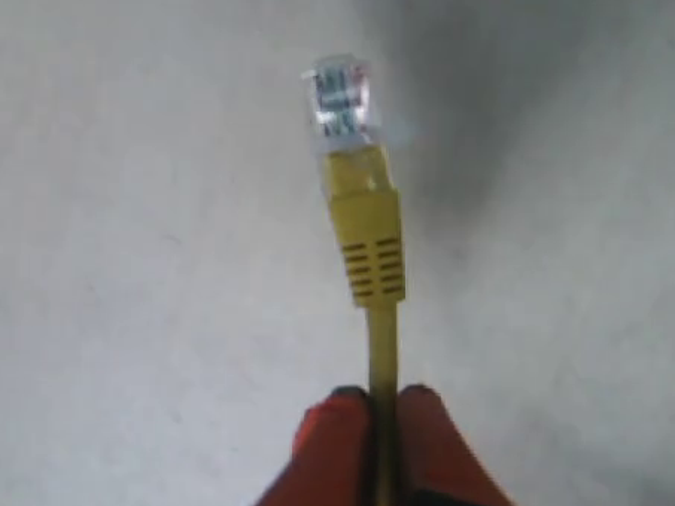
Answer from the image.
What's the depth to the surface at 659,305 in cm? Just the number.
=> 14.9
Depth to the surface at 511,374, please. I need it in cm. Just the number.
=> 15.5
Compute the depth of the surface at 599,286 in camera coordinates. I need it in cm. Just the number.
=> 14.9
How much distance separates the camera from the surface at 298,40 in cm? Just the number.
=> 13.7
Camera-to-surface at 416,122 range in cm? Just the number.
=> 14.0
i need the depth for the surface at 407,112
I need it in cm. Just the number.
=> 14.0
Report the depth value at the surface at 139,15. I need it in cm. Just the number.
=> 13.8
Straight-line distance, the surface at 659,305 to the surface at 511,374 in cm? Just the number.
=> 3.4
